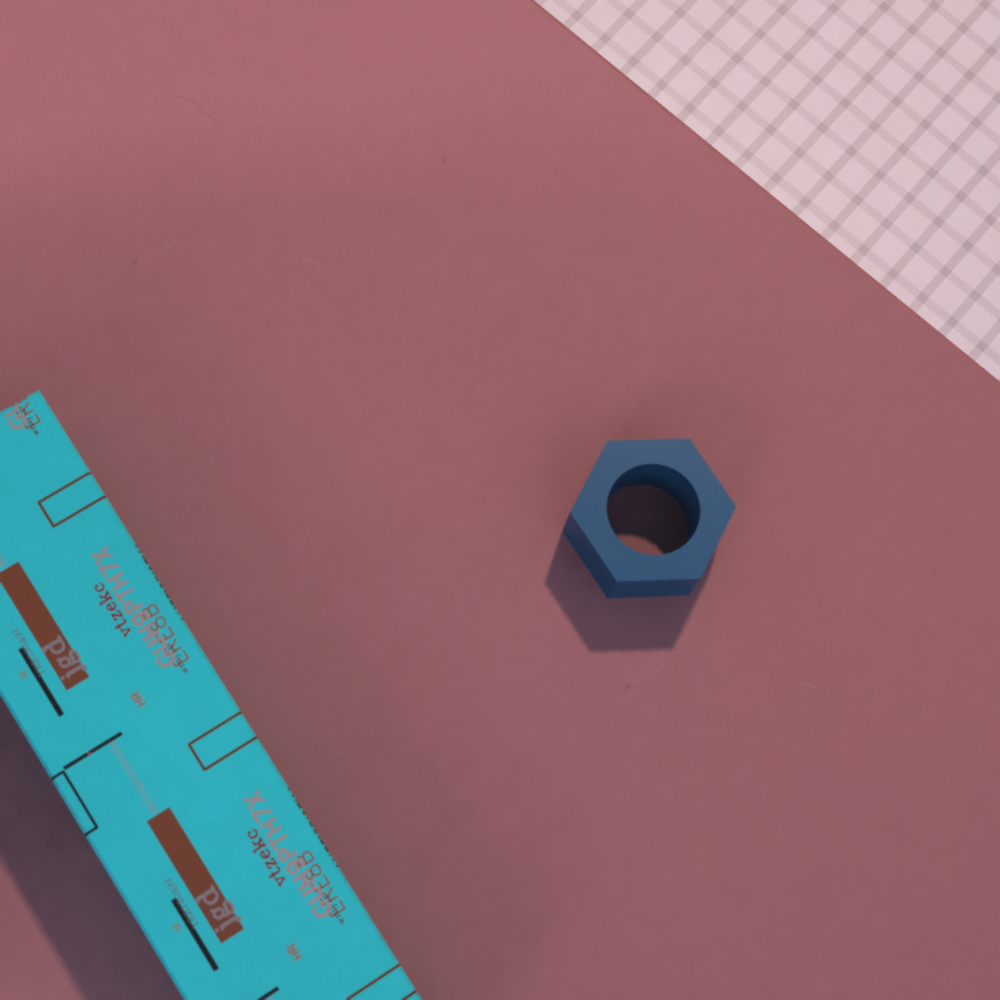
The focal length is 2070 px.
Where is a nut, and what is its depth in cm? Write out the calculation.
Pixel: (666, 474)
Edge pixels: (609, 597), (688, 438)
Span in the image = sqrt((688 - 609)^2 + (597 - 438)^2) = 178 px
Real span ≈ 4.7 cm
Distance = focal length * real span / span in the image = 2070 * 4.7 / 178 = 54.7 cm
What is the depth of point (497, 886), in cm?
53.6
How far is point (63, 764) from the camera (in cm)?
50.2
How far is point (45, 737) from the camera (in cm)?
50.4
